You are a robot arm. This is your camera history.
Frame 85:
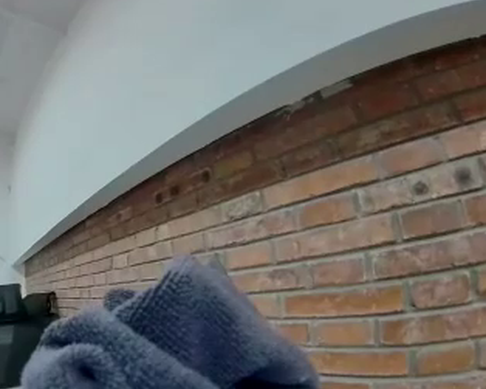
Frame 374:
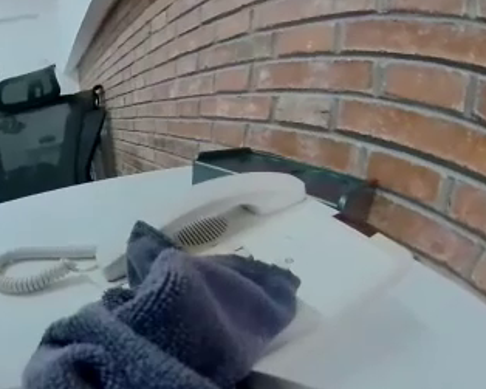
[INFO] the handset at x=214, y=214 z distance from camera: 189mm
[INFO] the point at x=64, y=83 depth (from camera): 2004mm
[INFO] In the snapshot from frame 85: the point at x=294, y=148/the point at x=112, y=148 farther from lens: The point at x=112, y=148
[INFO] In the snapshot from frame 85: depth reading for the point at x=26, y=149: 1549mm
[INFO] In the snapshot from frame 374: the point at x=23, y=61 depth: 1702mm
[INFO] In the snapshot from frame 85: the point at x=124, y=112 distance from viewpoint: 673mm
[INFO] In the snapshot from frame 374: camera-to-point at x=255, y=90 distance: 480mm
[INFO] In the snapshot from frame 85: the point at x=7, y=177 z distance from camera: 1937mm
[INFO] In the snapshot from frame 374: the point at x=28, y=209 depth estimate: 324mm
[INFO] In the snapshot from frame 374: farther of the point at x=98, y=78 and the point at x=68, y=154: The point at x=98, y=78
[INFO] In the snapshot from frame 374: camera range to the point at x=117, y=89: 1119mm
